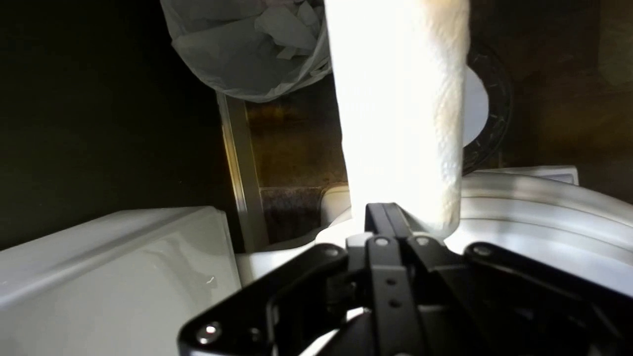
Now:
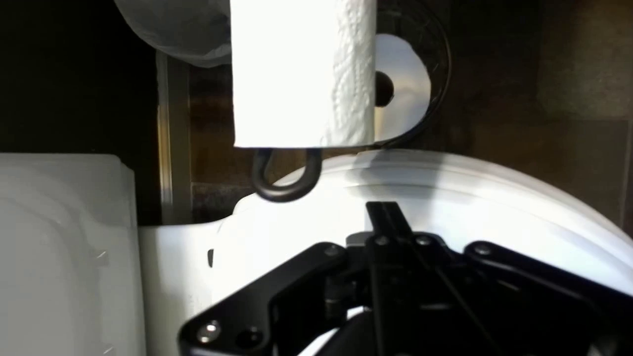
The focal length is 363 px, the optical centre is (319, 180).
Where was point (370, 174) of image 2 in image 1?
hidden
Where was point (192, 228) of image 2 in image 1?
[279, 254]
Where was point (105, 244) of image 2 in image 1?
[215, 277]
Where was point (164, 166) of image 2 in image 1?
[236, 179]
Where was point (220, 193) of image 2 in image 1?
[286, 194]
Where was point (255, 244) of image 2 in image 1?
hidden
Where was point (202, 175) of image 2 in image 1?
[267, 180]
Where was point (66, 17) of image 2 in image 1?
[140, 73]
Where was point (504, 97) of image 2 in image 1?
[562, 75]
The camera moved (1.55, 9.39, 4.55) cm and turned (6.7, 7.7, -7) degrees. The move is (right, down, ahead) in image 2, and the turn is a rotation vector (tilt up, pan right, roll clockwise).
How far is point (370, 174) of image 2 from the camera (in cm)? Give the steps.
Match in image 1: hidden, so can't triangulate
Depth ≈ 36.3 cm
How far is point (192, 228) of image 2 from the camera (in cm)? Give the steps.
Match in image 1: (279, 254)
Lens distortion: small
With the camera's turn undone = (279, 254) rotated by (-6.7, -7.7, 7) degrees = (215, 293)
Shift in y = 293 - 228 = 65 px
Pixels from centre = 293 - 180 = 113 px
Depth = (focal length * move down - pixels from centre * move ahead) / shift = (363 * 9.39 - 113 * 4.55) / 65 = (3408.57 - 514.15) / 65 = 2894.42 / 65 = 44.5 cm
